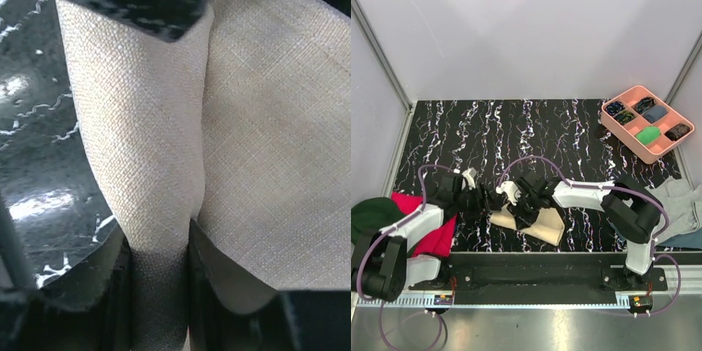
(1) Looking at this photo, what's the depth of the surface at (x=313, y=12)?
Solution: 4.5 inches
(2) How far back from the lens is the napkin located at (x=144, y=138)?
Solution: 4.2 inches
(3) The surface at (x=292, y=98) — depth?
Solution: 4.9 inches
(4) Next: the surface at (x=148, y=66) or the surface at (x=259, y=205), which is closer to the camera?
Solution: The surface at (x=148, y=66)
